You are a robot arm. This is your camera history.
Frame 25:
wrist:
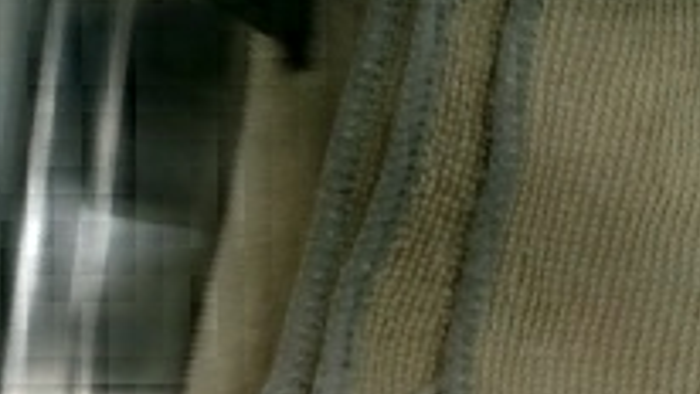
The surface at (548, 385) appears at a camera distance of 14 cm.
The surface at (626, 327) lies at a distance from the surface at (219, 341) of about 6 cm.
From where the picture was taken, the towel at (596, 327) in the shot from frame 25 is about 15 cm away.
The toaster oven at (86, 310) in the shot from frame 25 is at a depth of 17 cm.
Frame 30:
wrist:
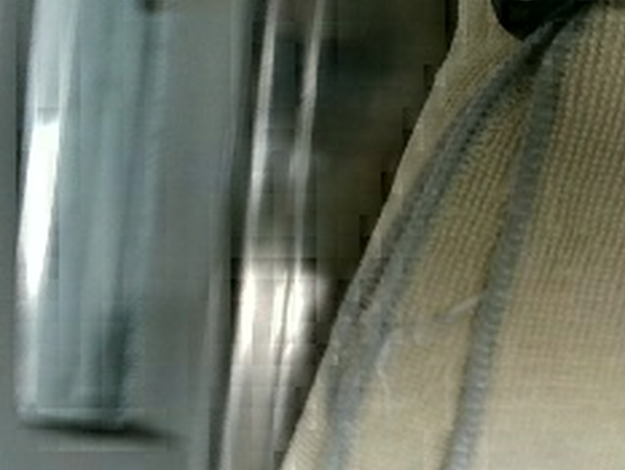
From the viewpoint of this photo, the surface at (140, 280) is 20 cm away.
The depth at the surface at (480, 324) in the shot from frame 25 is 14 cm.
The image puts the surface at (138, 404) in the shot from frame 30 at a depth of 20 cm.
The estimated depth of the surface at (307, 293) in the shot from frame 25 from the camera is 15 cm.
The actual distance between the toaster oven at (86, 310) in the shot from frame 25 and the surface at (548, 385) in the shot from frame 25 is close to 7 cm.
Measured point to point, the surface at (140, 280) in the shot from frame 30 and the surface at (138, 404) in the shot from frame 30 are 3 cm apart.
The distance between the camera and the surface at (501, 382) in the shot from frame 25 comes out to 14 cm.
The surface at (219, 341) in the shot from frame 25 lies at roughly 16 cm from the camera.
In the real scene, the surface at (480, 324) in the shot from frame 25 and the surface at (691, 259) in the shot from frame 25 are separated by 3 cm, point to point.
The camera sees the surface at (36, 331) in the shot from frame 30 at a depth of 18 cm.
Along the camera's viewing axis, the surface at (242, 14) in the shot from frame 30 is 20 cm out.
